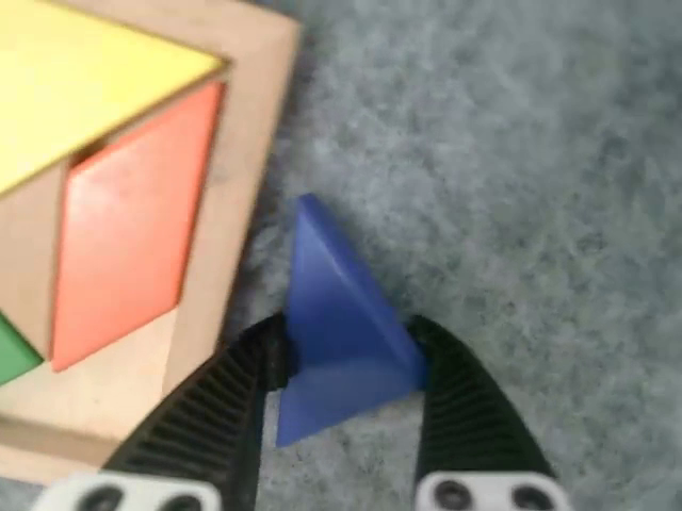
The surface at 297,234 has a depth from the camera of 105 mm.
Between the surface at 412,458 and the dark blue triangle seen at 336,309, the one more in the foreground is the dark blue triangle seen at 336,309.
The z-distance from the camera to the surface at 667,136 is 107 mm.
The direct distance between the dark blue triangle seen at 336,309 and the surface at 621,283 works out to 71 mm.
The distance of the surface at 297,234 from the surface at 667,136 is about 85 mm.
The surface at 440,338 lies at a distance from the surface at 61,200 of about 89 mm.
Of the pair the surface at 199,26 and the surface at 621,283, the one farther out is the surface at 621,283.
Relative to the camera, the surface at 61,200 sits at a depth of 101 mm.
